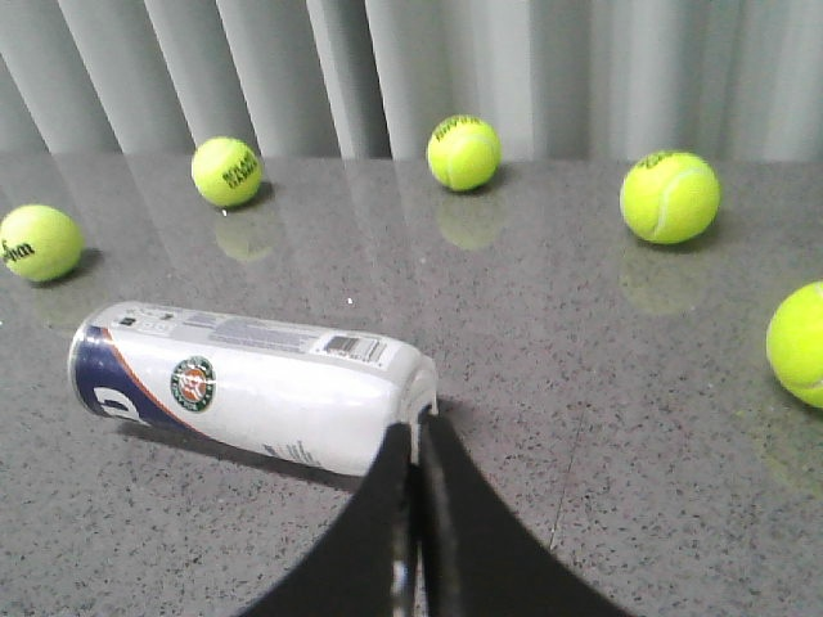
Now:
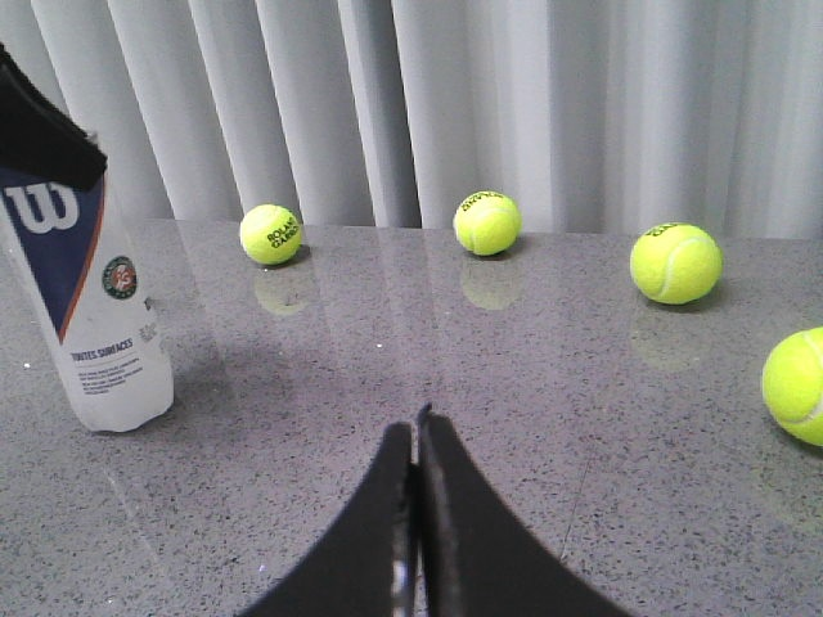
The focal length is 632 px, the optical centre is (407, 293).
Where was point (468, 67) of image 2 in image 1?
out of view
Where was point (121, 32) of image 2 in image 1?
out of view
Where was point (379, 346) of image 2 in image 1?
[350, 301]
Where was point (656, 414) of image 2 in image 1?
[650, 375]
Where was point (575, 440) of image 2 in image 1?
[563, 408]
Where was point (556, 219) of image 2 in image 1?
[537, 145]
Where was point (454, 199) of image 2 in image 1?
[426, 125]
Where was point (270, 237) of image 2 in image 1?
[226, 176]
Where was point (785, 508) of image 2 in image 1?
[790, 483]
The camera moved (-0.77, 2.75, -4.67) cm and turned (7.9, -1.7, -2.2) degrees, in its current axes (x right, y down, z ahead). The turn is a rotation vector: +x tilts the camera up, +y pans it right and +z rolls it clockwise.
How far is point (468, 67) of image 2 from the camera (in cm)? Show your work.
Same point in image 1: out of view, so can't triangulate
Depth by eye ≈ 69.9 cm
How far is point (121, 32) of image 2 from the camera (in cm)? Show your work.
Same point in image 1: out of view, so can't triangulate
Depth by eye ≈ 83.4 cm
